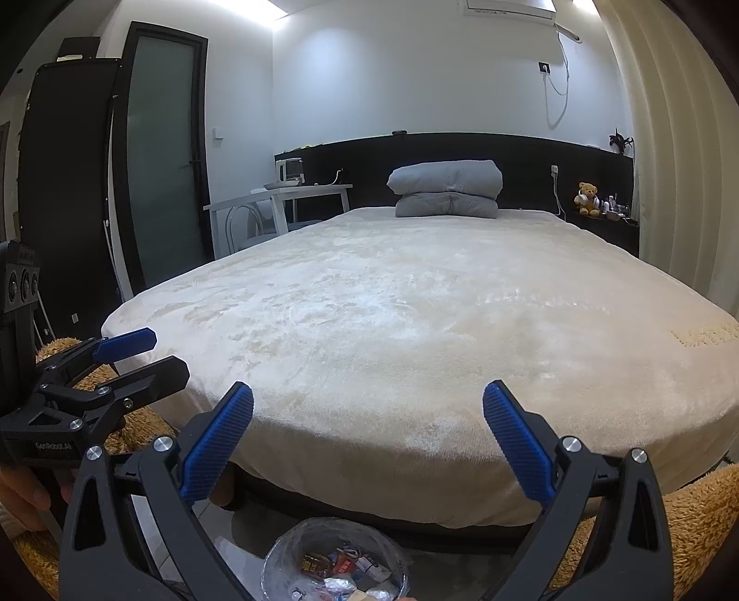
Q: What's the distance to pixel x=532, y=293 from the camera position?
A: 41.3 centimetres
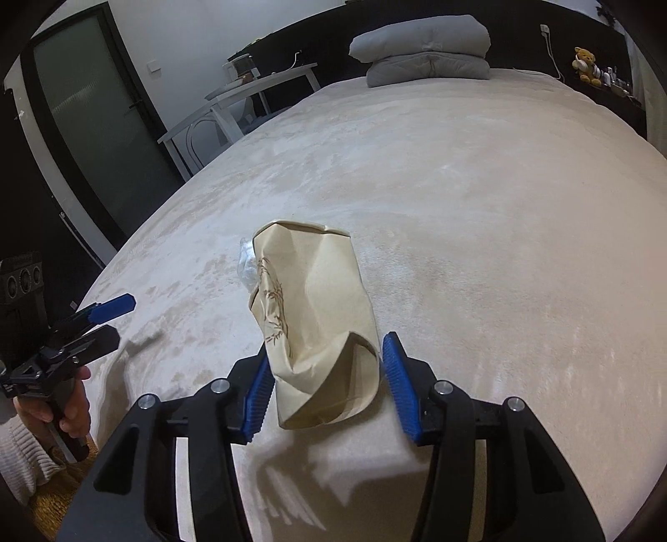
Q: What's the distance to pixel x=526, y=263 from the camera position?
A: 15.1 centimetres
